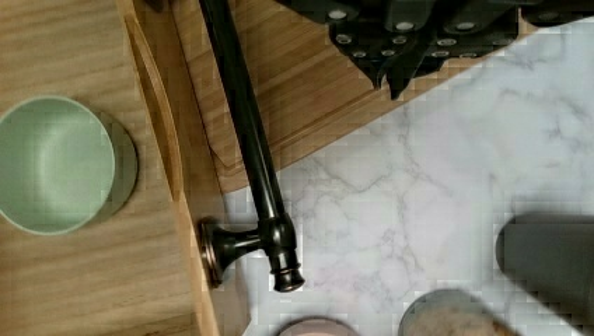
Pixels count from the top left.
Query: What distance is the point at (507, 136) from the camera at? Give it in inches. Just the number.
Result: 16
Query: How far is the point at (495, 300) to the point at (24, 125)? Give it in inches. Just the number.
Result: 17
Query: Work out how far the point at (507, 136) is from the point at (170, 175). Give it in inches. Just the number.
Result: 12
